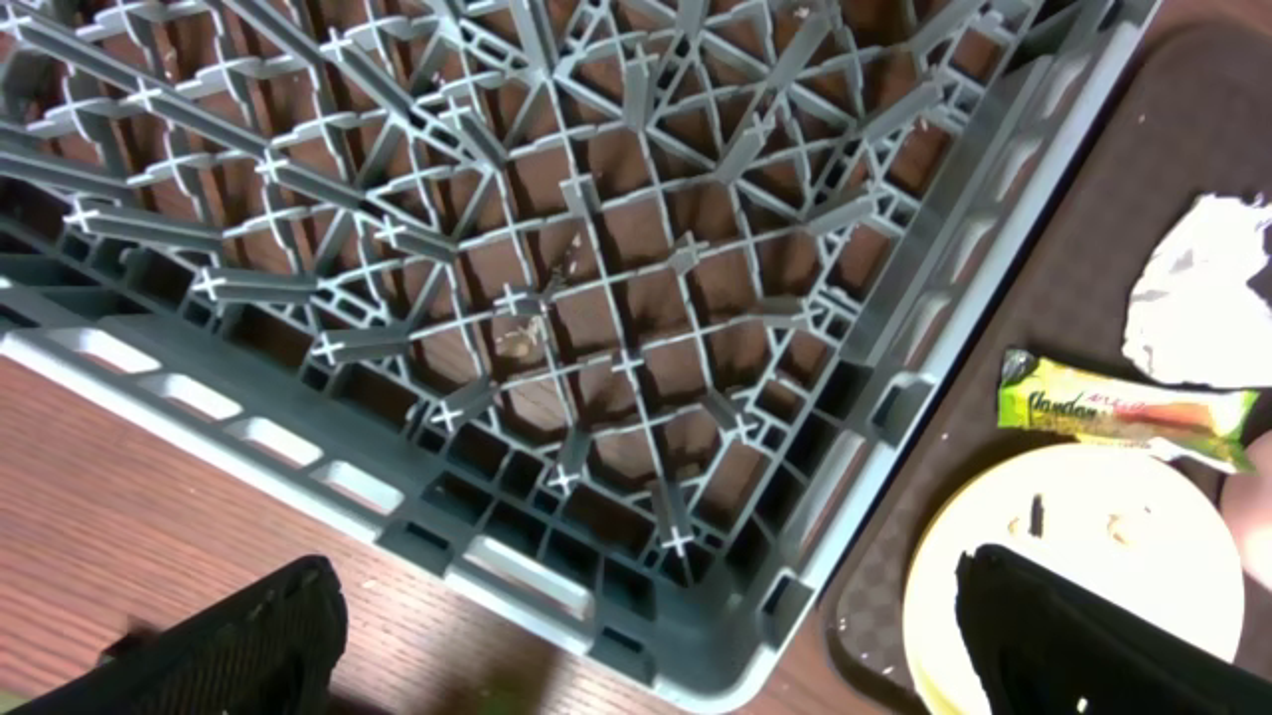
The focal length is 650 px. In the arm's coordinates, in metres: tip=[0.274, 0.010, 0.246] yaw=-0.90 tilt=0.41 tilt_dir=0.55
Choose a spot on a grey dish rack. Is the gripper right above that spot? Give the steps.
Grey dish rack: pixel (668, 586)
Where the gripper would land: (615, 397)
Gap right in the image ~ 0.028 m
Gap up in the image ~ -0.098 m
Image right, in the arm's axes = (cos(yaw), sin(yaw)) = (cos(-0.90), sin(-0.90)) = (0.622, -0.783)
Image up, in the arm's axes = (-sin(yaw), cos(yaw)) = (0.783, 0.622)
Move = gap right * image right + gap up * image up = 0.028 * (0.622, -0.783) + (-0.098) * (0.783, 0.622) = (-0.059, -0.083) m
New position = tip + move = (0.274, 0.010) + (-0.059, -0.083) = (0.215, -0.073) m
Distance to move = sqrt((-0.059)**2 + (-0.083)**2) = 0.102 m
Lined up (within 0.02 m)? 0.102 >= 0.02, so no
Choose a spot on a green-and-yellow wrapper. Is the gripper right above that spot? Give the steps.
Green-and-yellow wrapper: pixel (1058, 398)
Where the gripper would land: (615, 397)
Gap right in the image ~ 0.241 m
Gap up in the image ~ 0.001 m
Image right, in the arm's axes = (cos(yaw), sin(yaw)) = (cos(-0.90), sin(-0.90)) = (0.622, -0.783)
Image up, in the arm's axes = (-sin(yaw), cos(yaw)) = (0.783, 0.622)
Move = gap right * image right + gap up * image up = 0.241 * (0.622, -0.783) + 0.001 * (0.783, 0.622) = (0.151, -0.188) m
New position = tip + move = (0.274, 0.010) + (0.151, -0.188) = (0.425, -0.178) m
Distance to move = sqrt(0.151**2 + (-0.188)**2) = 0.241 m
Lined up (within 0.02 m)? 0.241 >= 0.02, so no
